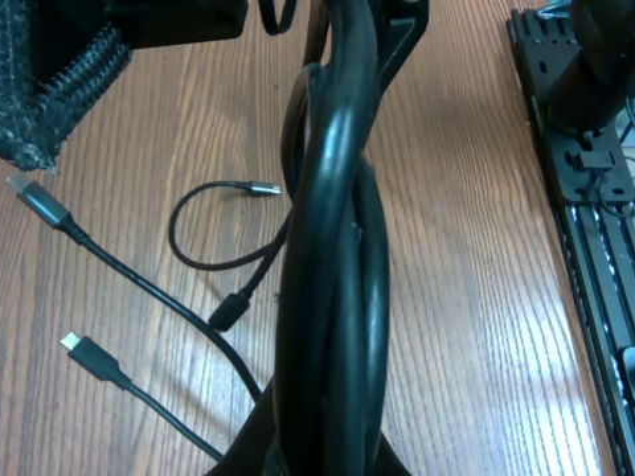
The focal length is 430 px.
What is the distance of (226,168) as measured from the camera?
0.42 meters

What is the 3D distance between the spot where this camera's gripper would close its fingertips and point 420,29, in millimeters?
112

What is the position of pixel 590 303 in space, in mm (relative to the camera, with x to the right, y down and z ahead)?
(229, 55, 356)

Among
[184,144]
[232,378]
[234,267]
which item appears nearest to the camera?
[232,378]

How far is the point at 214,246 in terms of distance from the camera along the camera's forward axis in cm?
38.8

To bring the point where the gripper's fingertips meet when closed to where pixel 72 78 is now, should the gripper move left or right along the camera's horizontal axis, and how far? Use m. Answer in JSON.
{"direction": "left", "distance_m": 0.082}

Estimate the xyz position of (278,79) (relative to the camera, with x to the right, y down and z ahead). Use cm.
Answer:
(-4.2, -17.0, 46.3)

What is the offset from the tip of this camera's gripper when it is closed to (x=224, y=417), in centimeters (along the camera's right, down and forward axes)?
(-7.2, 10.6, 23.9)

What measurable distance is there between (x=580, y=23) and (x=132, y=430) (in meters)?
0.47

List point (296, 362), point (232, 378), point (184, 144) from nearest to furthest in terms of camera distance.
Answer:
point (296, 362)
point (232, 378)
point (184, 144)

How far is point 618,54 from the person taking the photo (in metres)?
0.31

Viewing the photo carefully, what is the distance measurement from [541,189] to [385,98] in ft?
0.60

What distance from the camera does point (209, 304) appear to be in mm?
368

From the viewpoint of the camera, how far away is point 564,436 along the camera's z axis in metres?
0.33

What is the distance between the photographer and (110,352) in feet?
1.15

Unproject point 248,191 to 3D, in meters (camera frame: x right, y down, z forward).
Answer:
(-0.066, -0.045, 0.410)

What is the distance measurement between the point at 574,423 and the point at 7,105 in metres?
0.41

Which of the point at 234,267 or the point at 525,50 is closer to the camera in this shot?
the point at 234,267

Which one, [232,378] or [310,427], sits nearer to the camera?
[310,427]

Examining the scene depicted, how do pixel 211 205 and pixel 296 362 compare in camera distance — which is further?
pixel 211 205

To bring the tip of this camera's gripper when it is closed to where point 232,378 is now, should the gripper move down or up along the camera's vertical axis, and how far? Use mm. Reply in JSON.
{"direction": "down", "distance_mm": 79}

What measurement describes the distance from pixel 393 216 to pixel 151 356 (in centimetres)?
24.3

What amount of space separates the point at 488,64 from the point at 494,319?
0.29 metres

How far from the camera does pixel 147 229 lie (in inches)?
15.50

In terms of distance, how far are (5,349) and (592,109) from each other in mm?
538

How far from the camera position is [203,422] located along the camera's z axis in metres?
0.33

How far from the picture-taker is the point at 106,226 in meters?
0.39
